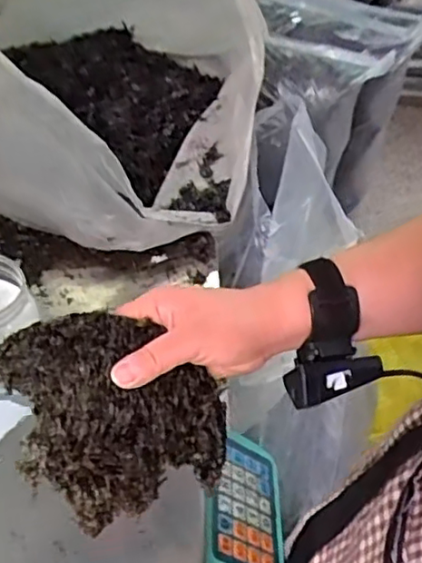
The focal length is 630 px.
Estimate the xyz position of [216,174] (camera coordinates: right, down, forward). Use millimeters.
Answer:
(9, -179, 1069)

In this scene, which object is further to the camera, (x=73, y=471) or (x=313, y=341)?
(x=313, y=341)

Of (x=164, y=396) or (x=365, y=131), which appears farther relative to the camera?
(x=365, y=131)

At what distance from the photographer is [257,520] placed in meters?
0.562

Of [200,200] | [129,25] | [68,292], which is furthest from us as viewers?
[129,25]

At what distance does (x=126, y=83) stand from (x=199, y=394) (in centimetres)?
87.6

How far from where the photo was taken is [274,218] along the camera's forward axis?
3.463 feet

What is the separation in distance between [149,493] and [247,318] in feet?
0.447

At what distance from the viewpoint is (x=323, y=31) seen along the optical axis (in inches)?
56.00

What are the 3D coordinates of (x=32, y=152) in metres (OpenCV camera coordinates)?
(-0.265, -0.192, 0.942)

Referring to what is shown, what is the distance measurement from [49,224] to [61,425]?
2.088 ft

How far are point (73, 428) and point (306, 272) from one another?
0.197m

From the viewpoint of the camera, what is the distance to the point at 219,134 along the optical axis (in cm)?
111.2

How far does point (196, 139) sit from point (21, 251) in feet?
1.159

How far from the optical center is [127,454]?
16.66 inches

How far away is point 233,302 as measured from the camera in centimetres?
43.8

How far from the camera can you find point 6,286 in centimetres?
69.1

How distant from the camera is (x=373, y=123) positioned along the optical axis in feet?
4.864

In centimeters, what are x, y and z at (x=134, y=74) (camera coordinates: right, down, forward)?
(-14.6, -39.8, 122.3)

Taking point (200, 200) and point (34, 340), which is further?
point (200, 200)

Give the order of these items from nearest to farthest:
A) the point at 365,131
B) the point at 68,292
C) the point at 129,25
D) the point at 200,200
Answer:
the point at 68,292, the point at 200,200, the point at 129,25, the point at 365,131

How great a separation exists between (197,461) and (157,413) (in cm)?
4.9

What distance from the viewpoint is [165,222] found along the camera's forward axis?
3.187ft
